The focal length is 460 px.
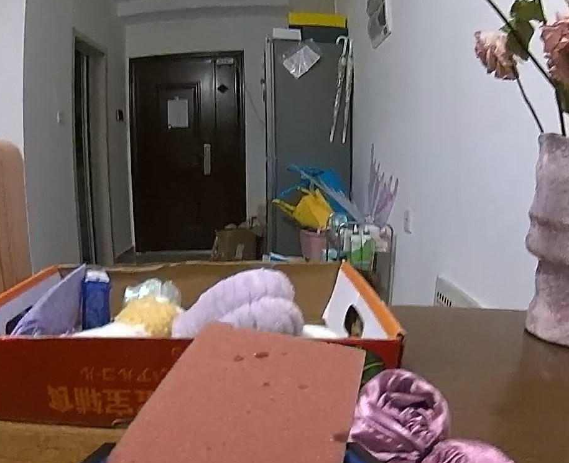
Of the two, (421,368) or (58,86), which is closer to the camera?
(421,368)

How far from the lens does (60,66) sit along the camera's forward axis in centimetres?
289.9

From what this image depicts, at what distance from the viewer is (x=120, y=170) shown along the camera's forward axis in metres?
4.34

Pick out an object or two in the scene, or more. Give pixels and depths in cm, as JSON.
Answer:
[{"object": "red cardboard box", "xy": [45, 386], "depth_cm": 26.8}, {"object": "pink-red sponge", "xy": [237, 435], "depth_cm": 12.2}, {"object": "lilac towel", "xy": [250, 305], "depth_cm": 27.9}]

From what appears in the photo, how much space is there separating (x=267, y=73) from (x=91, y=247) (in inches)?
80.94

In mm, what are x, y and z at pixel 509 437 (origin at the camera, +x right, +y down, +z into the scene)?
(167, 136, 281)

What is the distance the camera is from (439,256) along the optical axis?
4.880ft

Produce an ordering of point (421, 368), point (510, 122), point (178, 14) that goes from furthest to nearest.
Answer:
point (178, 14), point (510, 122), point (421, 368)

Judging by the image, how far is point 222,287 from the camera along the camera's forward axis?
295 mm

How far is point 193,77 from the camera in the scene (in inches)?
179.22

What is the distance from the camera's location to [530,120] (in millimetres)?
923

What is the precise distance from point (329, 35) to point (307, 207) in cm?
124.9

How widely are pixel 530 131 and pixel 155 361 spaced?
3.173 ft

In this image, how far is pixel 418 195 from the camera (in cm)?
172.8

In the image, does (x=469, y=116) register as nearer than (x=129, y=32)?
Yes

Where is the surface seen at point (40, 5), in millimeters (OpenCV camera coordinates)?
(-1496, -1598, 2493)

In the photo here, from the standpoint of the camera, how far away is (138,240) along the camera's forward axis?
4769 millimetres

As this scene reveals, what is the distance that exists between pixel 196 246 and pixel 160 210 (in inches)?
21.12
